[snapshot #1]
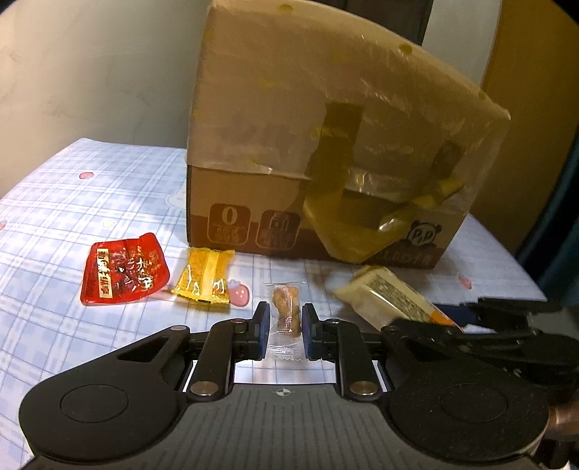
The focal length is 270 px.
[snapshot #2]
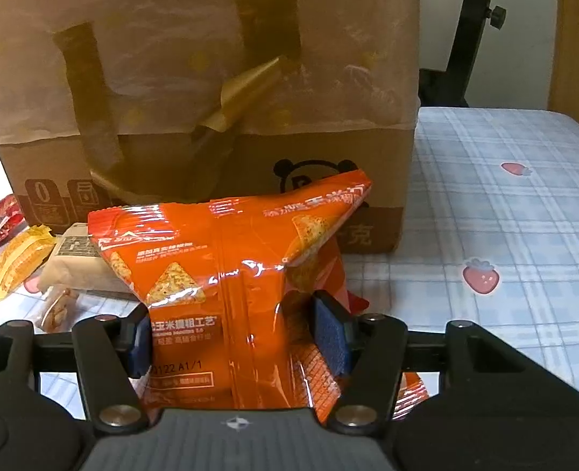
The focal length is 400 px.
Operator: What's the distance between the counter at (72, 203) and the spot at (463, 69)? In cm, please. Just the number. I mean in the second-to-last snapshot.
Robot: 147.6
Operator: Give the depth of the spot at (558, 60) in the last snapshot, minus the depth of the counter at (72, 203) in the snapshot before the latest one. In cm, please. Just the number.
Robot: 19.3
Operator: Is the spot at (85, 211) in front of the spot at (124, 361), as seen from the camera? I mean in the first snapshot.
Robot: no
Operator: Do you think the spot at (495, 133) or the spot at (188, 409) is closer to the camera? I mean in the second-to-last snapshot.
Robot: spot at (188, 409)
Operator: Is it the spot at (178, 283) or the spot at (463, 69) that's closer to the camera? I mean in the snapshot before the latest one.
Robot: spot at (178, 283)
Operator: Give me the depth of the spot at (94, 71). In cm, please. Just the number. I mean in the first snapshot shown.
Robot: 71.3
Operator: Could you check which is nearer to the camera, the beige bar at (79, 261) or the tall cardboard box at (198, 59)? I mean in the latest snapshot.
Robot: tall cardboard box
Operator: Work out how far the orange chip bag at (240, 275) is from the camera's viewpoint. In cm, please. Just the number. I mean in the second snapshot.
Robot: 11.5
